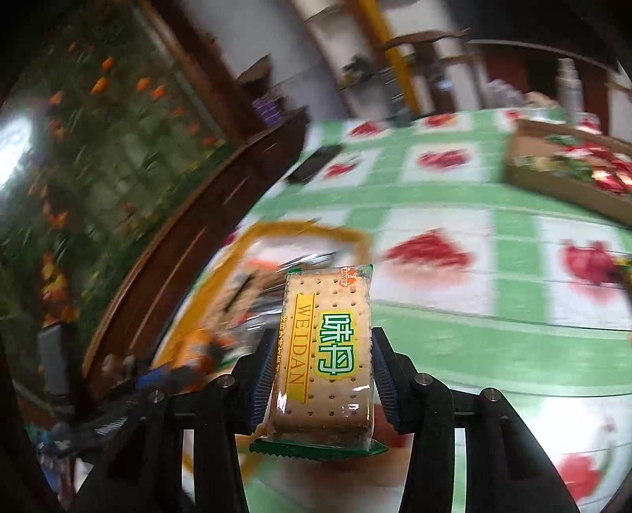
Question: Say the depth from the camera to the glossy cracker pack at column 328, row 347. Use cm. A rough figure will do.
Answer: 11

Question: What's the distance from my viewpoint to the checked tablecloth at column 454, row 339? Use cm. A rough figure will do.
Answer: 17

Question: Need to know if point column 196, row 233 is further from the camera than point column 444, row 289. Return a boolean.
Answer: True

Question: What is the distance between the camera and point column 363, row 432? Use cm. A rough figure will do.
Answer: 8

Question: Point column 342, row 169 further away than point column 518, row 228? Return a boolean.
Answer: True

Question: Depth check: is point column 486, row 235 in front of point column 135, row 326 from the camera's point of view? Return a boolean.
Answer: True

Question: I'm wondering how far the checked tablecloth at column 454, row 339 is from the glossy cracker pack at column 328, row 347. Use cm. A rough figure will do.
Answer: 12

